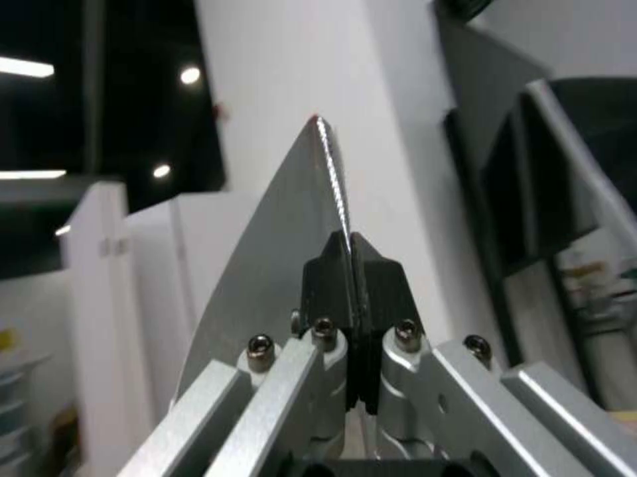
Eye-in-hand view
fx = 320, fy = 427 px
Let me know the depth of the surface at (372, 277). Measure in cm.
That's 10.8 cm.
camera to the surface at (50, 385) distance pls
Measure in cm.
About 278.1 cm.
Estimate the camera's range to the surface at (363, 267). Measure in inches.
It's 4.4 in away.
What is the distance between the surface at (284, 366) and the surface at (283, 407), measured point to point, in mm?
It comes to 10 mm.
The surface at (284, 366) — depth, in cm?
Roughly 7.4 cm.
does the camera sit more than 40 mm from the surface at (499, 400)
yes
